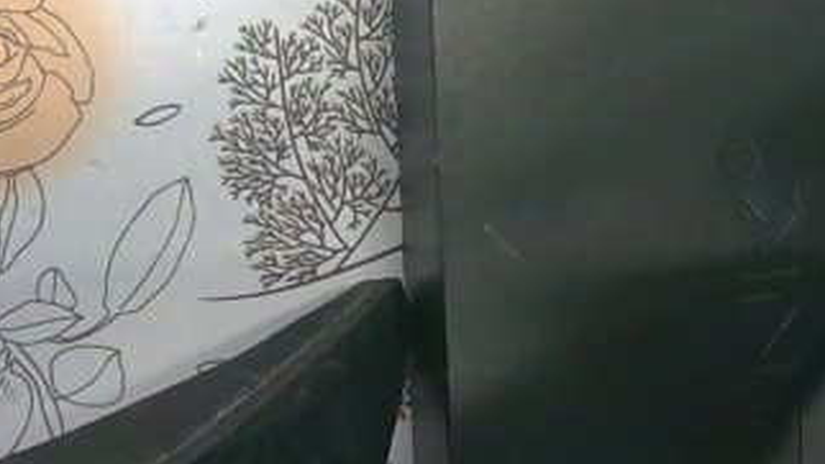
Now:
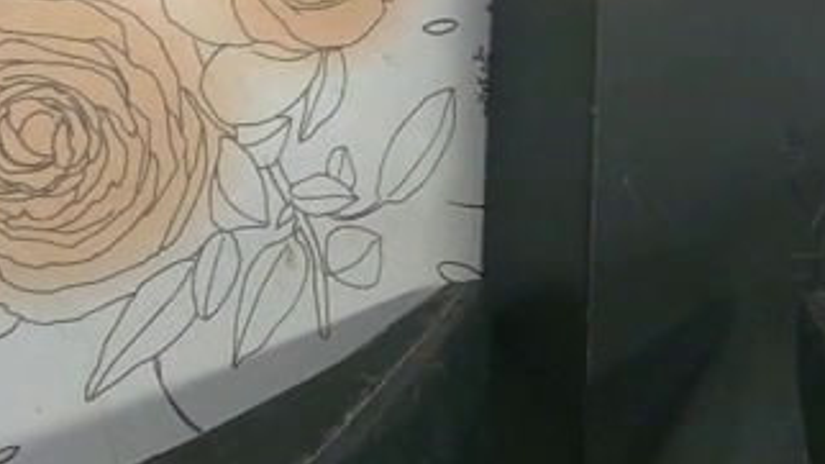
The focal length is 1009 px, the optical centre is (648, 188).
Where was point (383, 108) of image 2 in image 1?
[96, 219]
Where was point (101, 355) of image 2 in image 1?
out of view
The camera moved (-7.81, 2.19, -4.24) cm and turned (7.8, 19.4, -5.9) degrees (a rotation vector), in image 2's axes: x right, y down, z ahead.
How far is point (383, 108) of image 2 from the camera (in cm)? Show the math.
Match in image 1: (96, 219)
Lens distortion: small
With the camera's turn undone = (96, 219) rotated by (-7.8, -19.4, 5.9) degrees = (-496, 293)
Shift in x = -496 - 383 = -879 px
Pixels from centre = -496 - 648 = -1144 px
Depth = (focal length * move right - pixels from centre * move ahead) / shift = (1009 * (-7.81) - (-1144) * (-4.24)) / (-879) = (-7880.29 - 4850.56) / (-879) = -12730.85 / (-879) = 14.5 cm
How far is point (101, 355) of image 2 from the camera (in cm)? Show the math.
Match in image 1: out of view, so can't triangulate
Depth: about 11.7 cm
